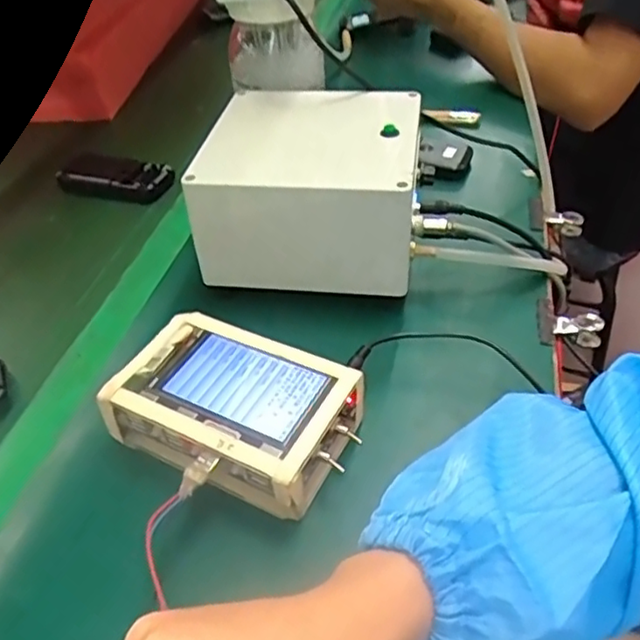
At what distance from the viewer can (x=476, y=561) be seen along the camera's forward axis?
260 millimetres

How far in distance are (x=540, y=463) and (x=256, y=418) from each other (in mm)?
155

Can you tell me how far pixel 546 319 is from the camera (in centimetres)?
46.5

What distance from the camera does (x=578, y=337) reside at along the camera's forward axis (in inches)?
18.27

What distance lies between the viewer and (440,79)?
815 mm

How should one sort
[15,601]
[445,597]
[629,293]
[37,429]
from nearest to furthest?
[445,597] → [15,601] → [37,429] → [629,293]

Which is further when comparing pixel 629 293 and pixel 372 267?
pixel 629 293

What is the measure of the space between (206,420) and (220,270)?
14.8 centimetres

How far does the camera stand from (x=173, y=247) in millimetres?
526

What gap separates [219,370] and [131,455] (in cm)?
7.6

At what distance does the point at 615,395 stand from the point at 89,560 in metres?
0.298

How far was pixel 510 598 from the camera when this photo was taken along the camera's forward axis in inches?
10.04

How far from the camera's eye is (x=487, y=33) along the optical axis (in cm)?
75.7

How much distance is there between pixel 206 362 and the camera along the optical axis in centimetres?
39.5

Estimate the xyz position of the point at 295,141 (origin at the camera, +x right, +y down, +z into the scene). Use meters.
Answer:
(-0.021, -0.153, 0.542)

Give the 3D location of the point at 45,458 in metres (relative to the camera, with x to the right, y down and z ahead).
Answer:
(-0.170, 0.086, 0.392)

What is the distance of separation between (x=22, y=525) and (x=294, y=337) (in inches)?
8.39

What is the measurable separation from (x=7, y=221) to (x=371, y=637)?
578 millimetres

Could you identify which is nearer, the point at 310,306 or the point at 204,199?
the point at 204,199

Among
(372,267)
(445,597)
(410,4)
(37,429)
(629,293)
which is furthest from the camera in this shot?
(629,293)

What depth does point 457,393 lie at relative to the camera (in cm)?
43.6

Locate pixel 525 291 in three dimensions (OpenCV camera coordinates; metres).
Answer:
(0.158, -0.022, 0.487)

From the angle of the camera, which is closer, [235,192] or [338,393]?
[338,393]
